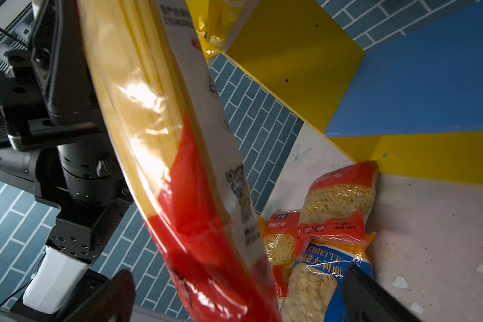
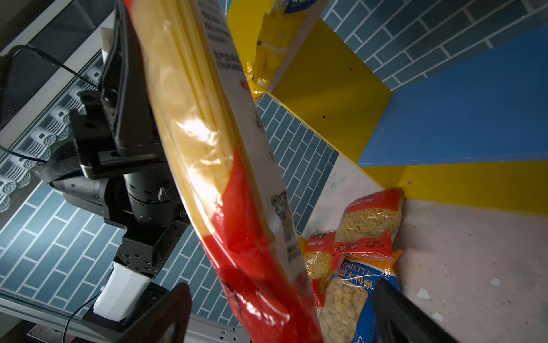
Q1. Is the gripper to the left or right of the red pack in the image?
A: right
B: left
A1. B

